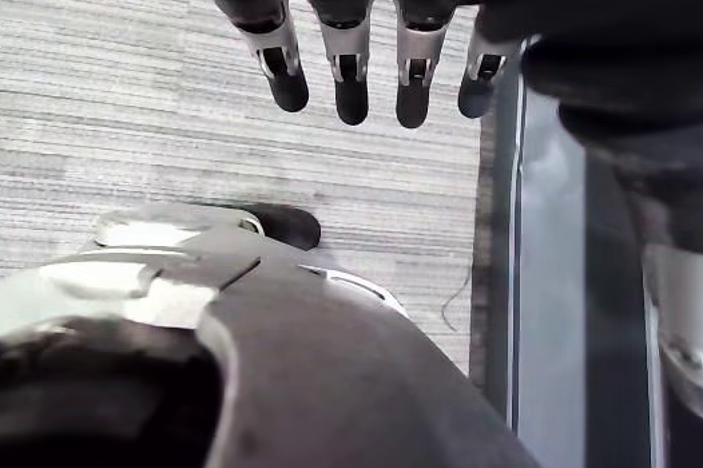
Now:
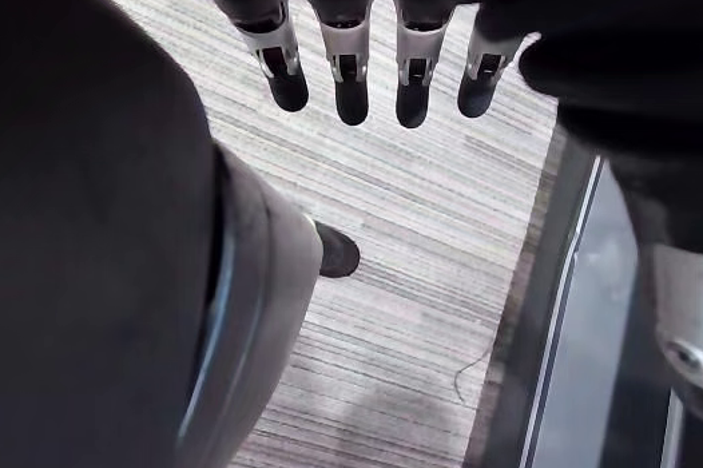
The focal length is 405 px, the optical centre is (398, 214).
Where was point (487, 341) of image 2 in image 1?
[465, 270]
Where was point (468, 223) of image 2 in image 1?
[419, 165]
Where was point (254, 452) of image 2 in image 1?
hidden
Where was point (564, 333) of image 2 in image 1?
[524, 246]
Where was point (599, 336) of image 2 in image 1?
[560, 238]
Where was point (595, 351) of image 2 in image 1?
[559, 253]
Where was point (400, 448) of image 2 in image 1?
hidden
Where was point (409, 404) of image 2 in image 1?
hidden
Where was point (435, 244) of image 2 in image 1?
[391, 193]
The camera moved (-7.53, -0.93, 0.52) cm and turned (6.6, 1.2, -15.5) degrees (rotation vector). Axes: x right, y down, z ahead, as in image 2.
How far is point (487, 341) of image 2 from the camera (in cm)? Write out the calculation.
Same point in image 1: (465, 270)
Lens distortion: small
With the camera's turn undone = (465, 270) rotated by (-6.6, -1.2, 15.5) degrees = (434, 333)
Parallax in x = 434 - 487 = -53 px
Pixels from centre = 434 - 398 = 36 px
Depth = (focal length * move right - pixels from centre * move ahead) / parallax = (405 * (-7.53) - 36 * 0.52) / (-53) = (-3049.65 - 18.72) / (-53) = -3068.37 / (-53) = 57.9 cm
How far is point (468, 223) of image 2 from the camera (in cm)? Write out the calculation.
Same point in image 1: (419, 165)
Lens distortion: small
With the camera's turn undone = (419, 165) rotated by (-6.6, -1.2, 15.5) degrees = (416, 218)
Parallax in x = 416 - 468 = -52 px
Pixels from centre = 416 - 398 = 18 px
Depth = (focal length * move right - pixels from centre * move ahead) / parallax = (405 * (-7.53) - 18 * 0.52) / (-52) = (-3049.65 - 9.36) / (-52) = -3059.01 / (-52) = 58.8 cm
